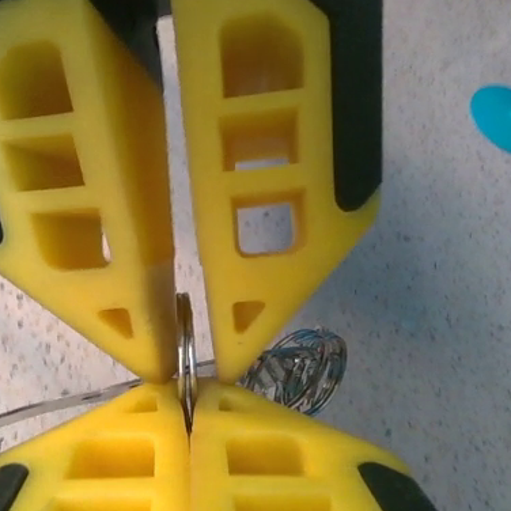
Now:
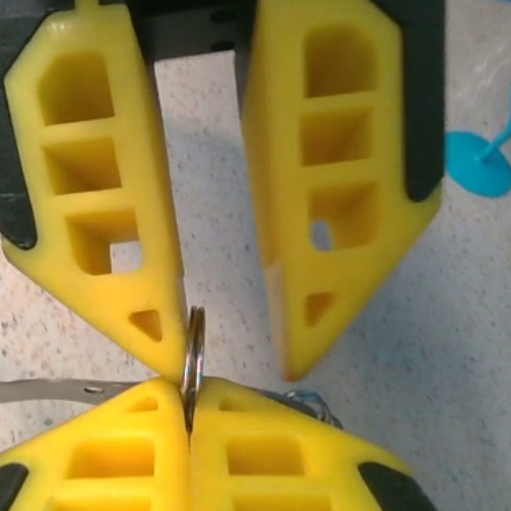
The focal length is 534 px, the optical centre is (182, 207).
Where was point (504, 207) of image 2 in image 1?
out of view
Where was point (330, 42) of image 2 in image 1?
moved
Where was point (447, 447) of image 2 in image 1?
[471, 417]
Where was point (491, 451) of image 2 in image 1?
out of view
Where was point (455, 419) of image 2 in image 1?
[481, 388]
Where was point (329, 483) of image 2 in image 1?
on the gripper
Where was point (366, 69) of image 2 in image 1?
moved
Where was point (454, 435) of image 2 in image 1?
[479, 405]
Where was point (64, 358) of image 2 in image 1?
hidden
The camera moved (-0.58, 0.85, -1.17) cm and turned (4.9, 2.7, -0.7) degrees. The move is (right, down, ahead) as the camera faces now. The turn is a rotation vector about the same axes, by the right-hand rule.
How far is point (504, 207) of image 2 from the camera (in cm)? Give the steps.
Same point in image 1: out of view, so can't triangulate
Depth by eye ≈ 46.4 cm
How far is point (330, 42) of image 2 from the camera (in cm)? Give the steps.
Same point in image 1: it moved, so can't triangulate
Depth by eye ≈ 8.1 cm
